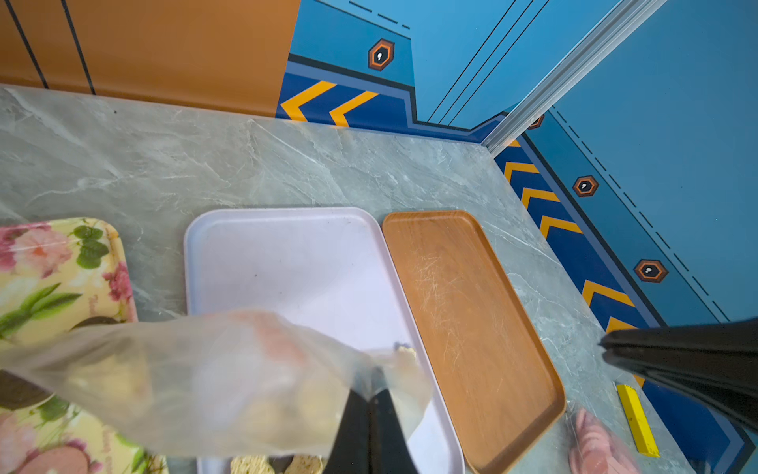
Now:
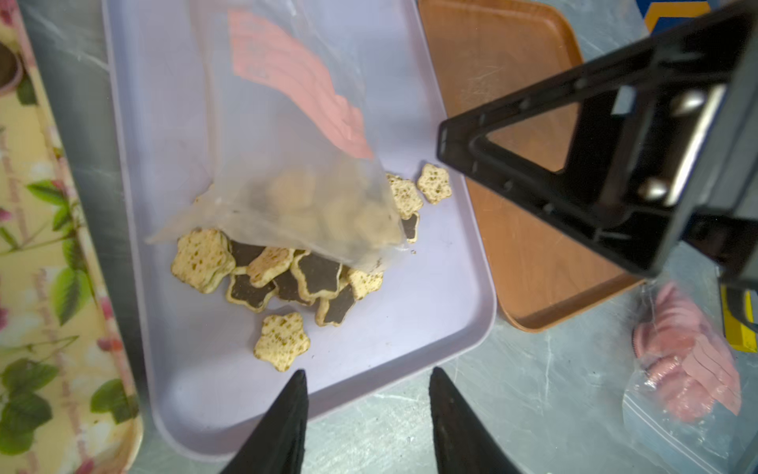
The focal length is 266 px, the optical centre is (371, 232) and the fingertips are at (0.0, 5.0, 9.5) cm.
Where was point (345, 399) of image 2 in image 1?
out of view
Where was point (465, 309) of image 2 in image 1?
[441, 471]
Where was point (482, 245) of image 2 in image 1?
[445, 406]
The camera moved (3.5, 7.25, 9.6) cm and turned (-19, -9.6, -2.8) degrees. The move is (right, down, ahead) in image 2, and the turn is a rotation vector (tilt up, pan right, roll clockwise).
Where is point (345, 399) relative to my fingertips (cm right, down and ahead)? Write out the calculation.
In image 1: out of view, so can't triangulate
Estimated depth ≈ 15.9 cm
Right of the camera ≈ -1.5 cm
Down from the camera ≈ 9.4 cm
Offset = (right, down, depth) - fingertips = (-1.5, 9.4, 15.9) - (0.0, 5.0, 9.5) = (-1.5, 4.4, 6.4) cm
Would the fingertips close on that exact spot? no
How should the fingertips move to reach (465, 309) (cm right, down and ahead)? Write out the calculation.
In image 1: (441, 471)
Lens distortion: small, but non-square pixels can throw off triangulation
Estimated depth ≈ 20.9 cm
Right of the camera ≈ 7.4 cm
Down from the camera ≈ 5.7 cm
Offset = (right, down, depth) - fingertips = (7.4, 5.7, 20.9) - (0.0, 5.0, 9.5) = (7.4, 0.7, 11.4) cm
Would the fingertips close on that exact spot? no
